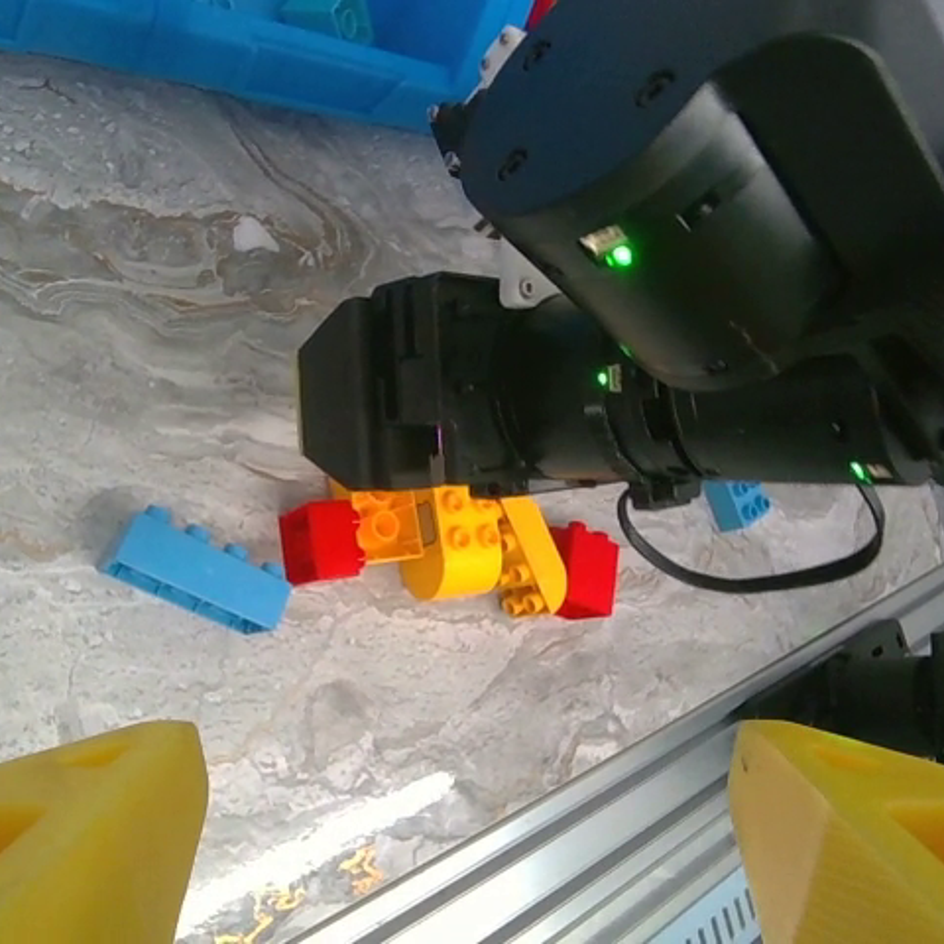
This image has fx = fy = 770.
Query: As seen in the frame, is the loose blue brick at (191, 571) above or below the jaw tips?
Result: above
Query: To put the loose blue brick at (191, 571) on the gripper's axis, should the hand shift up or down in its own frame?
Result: down
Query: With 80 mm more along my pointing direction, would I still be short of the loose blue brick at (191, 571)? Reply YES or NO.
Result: YES
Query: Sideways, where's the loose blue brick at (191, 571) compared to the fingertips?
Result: left 9.8 cm
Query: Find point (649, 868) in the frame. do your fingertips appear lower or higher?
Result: higher
